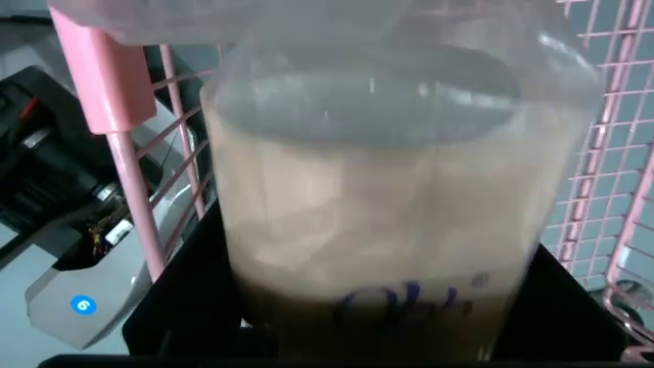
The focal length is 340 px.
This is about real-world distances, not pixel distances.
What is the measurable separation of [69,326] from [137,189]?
31.73 inches

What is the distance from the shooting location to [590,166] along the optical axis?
1.045 feet

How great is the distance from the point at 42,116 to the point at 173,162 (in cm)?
22.7

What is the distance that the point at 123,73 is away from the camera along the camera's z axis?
108mm

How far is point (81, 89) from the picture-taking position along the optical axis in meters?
0.102

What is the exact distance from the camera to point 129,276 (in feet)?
2.170

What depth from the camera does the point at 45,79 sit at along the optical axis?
534 mm

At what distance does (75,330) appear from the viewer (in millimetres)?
706

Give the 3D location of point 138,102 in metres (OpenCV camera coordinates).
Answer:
(-0.066, -0.029, 0.117)

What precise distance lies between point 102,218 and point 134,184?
0.763 m

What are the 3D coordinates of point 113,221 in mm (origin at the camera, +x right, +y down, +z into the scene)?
(-461, 77, 721)

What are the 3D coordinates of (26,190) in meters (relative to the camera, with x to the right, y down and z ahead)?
(-0.520, 0.008, 0.574)

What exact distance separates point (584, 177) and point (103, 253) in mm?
817

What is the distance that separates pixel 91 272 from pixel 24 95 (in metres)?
0.338

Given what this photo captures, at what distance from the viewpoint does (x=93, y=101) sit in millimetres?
103

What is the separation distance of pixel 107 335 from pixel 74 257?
187 mm

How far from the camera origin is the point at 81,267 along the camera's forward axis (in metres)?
0.663

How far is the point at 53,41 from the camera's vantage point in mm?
517
